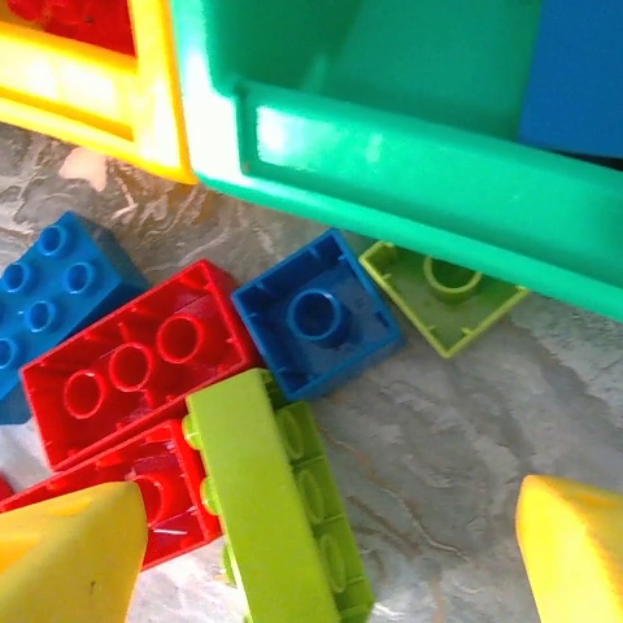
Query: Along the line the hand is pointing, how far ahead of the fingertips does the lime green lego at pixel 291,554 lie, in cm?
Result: 0.6
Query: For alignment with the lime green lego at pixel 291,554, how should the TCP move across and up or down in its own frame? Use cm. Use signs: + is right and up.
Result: -0.8, -2.0
